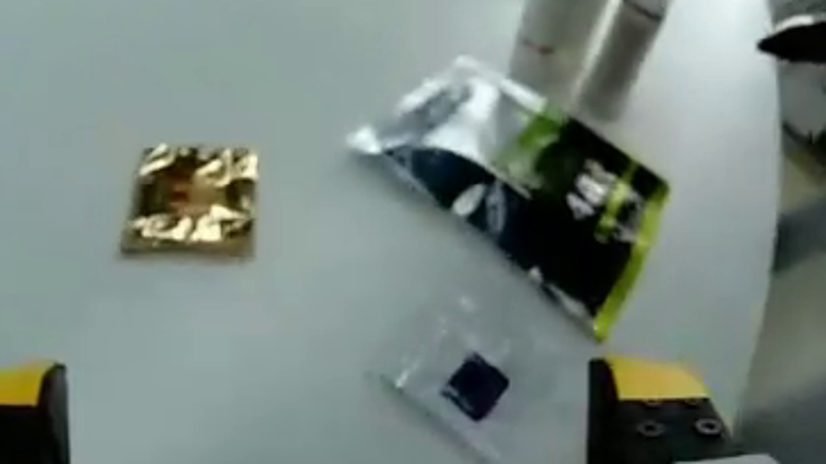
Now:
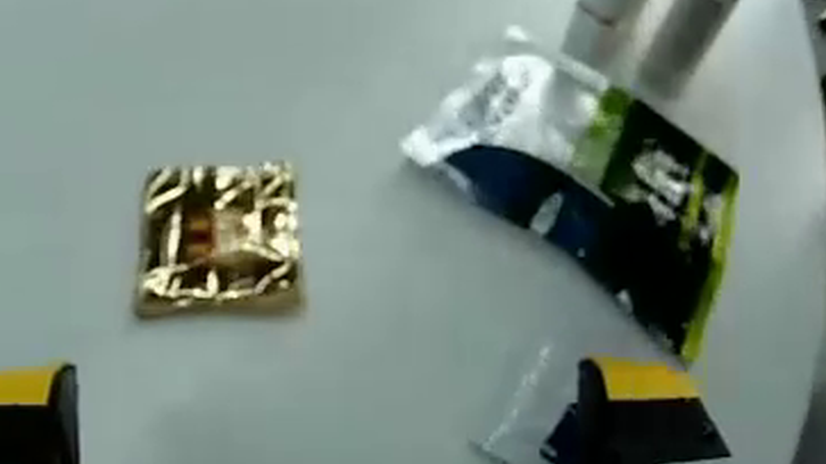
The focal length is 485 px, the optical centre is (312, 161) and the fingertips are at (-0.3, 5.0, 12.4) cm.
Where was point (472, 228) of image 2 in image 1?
[405, 207]
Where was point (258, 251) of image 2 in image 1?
[224, 209]
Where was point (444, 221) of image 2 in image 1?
[382, 200]
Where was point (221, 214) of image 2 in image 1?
[198, 180]
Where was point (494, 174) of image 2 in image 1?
[427, 166]
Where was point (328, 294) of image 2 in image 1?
[276, 245]
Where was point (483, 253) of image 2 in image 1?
[411, 227]
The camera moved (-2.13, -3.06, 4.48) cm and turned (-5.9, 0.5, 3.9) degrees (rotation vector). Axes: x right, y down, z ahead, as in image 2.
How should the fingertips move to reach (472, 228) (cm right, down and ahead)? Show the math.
Match in image 1: (405, 207)
Lens distortion: small
Without the rotation = (405, 207) rotated by (5.9, -0.5, -3.9) degrees = (401, 151)
Disparity in y = 151 - 228 = -77 px
Pixels from centre = 151 - 161 = -10 px
Depth = (focal length · move down - pixels from centre · move ahead) / disparity = (485 · (-3.06) - (-10) · 4.48) / (-77) = (-1484.1 - (-44.8)) / (-77) = -1439.3 / (-77) = 18.7 cm
Right of the camera ≈ 6.4 cm
Down from the camera ≈ 2.7 cm
Offset = (right, down, depth) - fingertips = (6.4, 2.7, 18.7) - (-0.3, 5.0, 12.4) = (6.7, -2.3, 6.3) cm
Would the fingertips close on that exact spot? no
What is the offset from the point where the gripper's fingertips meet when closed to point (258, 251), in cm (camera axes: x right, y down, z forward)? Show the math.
Match in image 1: (224, 209)
Lens distortion: small
Without the rotation = (224, 209) rotated by (5.9, -0.5, -3.9) degrees = (222, 165)
Disparity in y = 165 - 251 = -86 px
Pixels from centre = 165 - 161 = 4 px
Depth = (focal length · move down - pixels from centre · move ahead) / disparity = (485 · (-3.06) - 4 · 4.48) / (-86) = (-1484.1 - 17.92) / (-86) = -1502.02 / (-86) = 17.5 cm
Right of the camera = (x - centre x) · depth / focal length = (258 - 312) · 17.5 / 485 = -1.9 cm
Down from the camera = (y - centre y) · depth / focal length = (251 - 161) · 17.5 / 485 = 3.2 cm
Offset = (right, down, depth) - fingertips = (-1.9, 3.2, 17.5) - (-0.3, 5.0, 12.4) = (-1.6, -1.8, 5.1) cm
Would the fingertips close on that exact spot? no
